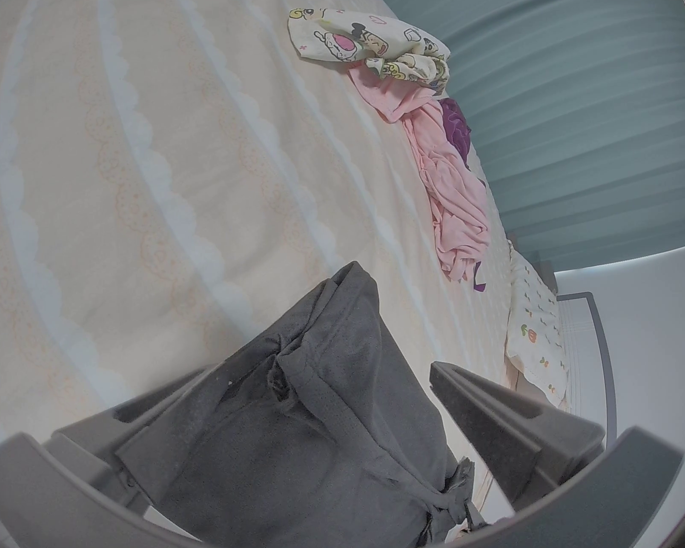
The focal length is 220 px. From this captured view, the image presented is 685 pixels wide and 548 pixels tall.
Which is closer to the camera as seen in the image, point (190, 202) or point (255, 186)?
point (190, 202)

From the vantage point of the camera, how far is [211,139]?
0.353ft

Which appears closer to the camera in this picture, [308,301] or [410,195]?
[308,301]

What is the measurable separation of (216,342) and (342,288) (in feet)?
0.268

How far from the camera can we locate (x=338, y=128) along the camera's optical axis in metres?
0.190

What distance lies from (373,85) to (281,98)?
169mm

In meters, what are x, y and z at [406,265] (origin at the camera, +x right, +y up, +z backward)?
(0.070, 0.009, -0.236)

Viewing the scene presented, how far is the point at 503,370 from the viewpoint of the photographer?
0.613 metres

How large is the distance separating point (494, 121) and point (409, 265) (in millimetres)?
1396

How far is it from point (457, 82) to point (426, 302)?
1.457 m

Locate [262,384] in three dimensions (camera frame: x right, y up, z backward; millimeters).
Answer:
(-42, -60, -109)

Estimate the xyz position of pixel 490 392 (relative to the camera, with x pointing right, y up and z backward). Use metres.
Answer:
(0.052, -0.042, -0.065)

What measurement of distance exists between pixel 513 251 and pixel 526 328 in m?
0.511

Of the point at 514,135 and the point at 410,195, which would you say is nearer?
the point at 410,195

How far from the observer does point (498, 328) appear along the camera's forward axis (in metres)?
0.568

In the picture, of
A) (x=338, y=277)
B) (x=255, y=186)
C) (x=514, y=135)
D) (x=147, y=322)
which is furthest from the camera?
(x=514, y=135)

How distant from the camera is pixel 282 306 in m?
0.134

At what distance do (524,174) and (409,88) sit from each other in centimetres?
131.0

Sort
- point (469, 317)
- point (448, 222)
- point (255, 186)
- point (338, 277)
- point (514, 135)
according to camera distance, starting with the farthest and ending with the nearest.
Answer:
point (514, 135)
point (469, 317)
point (448, 222)
point (338, 277)
point (255, 186)

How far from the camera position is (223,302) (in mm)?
109

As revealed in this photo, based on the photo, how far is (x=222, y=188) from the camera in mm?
112

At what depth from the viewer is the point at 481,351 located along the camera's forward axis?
0.423 m

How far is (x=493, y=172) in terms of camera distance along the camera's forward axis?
3.768 feet
